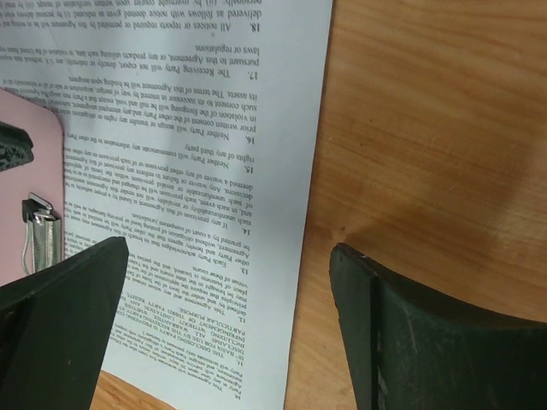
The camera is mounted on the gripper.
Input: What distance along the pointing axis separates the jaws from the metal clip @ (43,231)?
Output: The metal clip @ (43,231): 2.0in.
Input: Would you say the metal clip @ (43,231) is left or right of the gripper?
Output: Left, that's it.
